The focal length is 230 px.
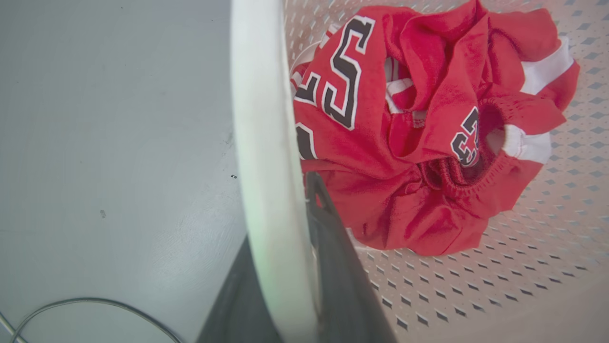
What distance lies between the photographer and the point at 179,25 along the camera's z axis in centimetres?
40.3

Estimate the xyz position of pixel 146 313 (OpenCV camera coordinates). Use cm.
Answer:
(-28.3, 26.9, 40.5)

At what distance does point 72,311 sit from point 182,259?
224mm

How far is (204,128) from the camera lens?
1.333ft

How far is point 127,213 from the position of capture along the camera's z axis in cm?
39.7

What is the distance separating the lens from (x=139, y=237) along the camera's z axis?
40.0 cm

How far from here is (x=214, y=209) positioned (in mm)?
411

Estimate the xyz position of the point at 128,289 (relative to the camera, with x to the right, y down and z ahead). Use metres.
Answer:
(-0.314, 0.224, 0.401)

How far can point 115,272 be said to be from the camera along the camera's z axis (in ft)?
1.306

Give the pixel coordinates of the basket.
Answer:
(476,286)

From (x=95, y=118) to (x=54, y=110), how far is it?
7.6 cm

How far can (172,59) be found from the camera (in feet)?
1.326

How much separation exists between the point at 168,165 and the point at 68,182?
0.588ft

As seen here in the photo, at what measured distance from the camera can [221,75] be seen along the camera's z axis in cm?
41.3

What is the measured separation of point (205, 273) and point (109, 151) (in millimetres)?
272
